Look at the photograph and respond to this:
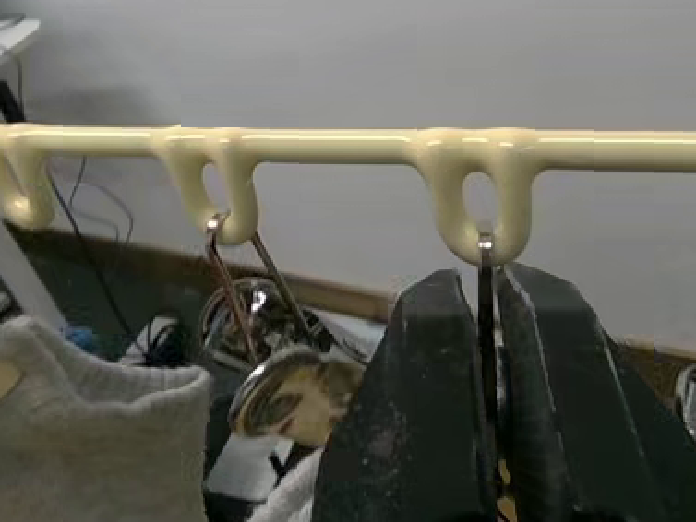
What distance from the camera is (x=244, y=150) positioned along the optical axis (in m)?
0.128

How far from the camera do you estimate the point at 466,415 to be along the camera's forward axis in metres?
0.068

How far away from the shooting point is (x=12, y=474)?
21.7 cm

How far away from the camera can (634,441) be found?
65 millimetres

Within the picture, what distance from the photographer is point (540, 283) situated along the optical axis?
0.294 ft

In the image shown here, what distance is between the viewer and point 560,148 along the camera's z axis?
10.4 cm

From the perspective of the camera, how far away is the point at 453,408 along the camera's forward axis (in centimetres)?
6.9

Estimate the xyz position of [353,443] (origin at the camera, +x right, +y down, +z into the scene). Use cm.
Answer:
(0.1, 1.7, 7.0)

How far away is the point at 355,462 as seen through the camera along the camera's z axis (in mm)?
68

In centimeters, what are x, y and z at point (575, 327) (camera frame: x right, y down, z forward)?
(2.5, 0.7, 7.8)

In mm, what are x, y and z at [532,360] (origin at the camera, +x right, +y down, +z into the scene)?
(20, 11, 77)

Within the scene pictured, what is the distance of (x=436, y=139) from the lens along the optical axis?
0.107m
